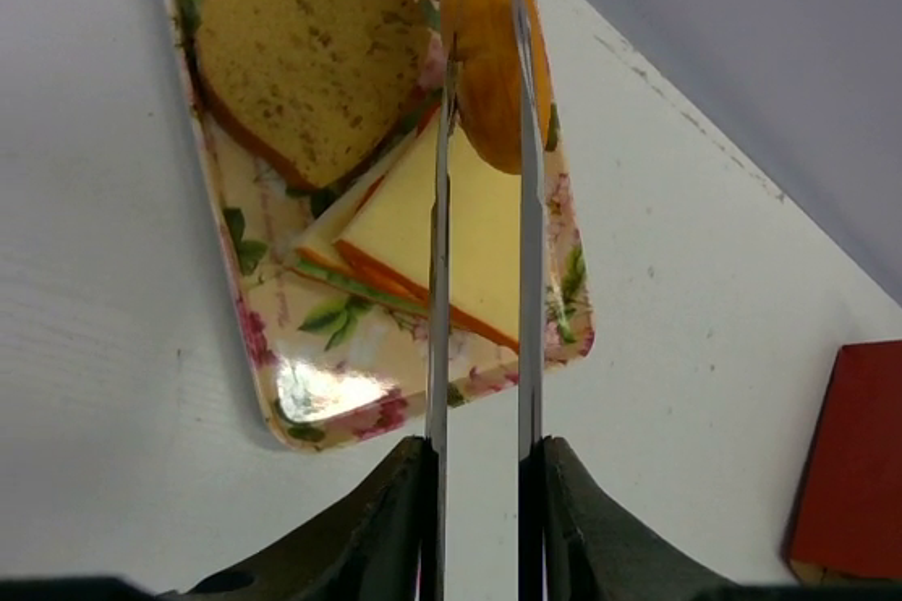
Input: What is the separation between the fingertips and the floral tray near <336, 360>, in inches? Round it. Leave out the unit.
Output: 7
